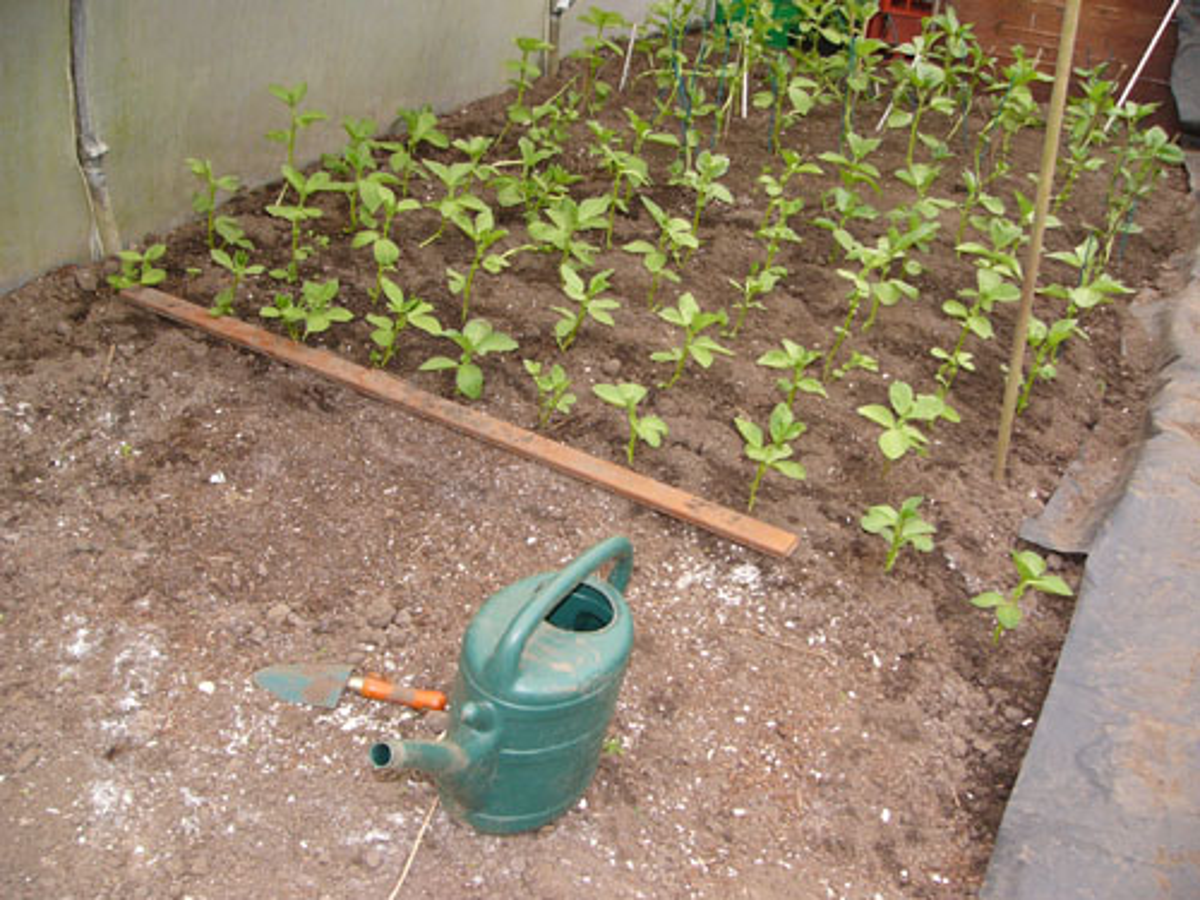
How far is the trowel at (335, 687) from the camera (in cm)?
172.5
